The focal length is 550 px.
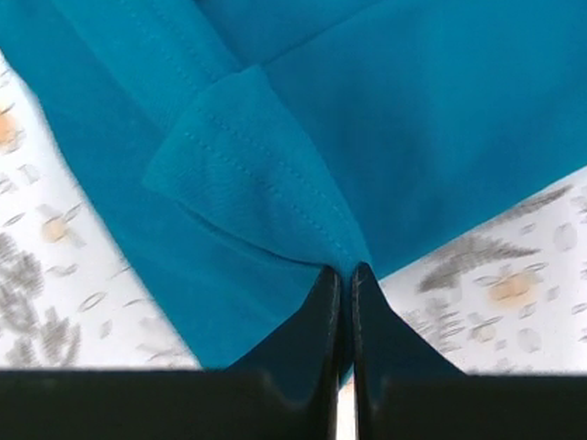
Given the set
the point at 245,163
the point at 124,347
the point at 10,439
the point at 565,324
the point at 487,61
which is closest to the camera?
the point at 10,439

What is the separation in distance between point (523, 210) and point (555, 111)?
0.040 m

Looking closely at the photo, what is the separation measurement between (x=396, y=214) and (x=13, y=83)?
0.165 m

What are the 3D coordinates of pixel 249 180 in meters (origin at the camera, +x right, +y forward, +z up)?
(-0.012, 0.152, 0.011)

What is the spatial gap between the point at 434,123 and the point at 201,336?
0.127 m

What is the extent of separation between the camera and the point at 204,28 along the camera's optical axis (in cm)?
18.7

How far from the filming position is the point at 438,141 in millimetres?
205

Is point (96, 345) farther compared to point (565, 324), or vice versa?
point (96, 345)

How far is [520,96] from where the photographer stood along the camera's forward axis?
19.5 centimetres

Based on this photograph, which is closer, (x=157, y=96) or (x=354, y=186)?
(x=157, y=96)

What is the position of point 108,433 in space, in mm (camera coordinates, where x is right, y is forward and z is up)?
(-11, 33, -12)

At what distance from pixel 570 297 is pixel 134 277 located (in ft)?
0.599

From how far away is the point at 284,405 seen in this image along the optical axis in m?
0.043

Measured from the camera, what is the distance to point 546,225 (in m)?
0.208

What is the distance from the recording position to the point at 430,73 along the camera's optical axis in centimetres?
20.0

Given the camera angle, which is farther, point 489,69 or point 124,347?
point 124,347

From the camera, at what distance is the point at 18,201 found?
248mm

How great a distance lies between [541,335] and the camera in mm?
218

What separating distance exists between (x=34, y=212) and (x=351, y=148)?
139 millimetres

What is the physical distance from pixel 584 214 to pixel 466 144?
5.5cm

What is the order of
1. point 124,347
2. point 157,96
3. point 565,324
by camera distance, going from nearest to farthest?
point 157,96 < point 565,324 < point 124,347

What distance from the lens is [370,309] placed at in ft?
0.353

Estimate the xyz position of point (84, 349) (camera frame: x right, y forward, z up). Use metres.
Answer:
(-0.092, 0.257, -0.057)
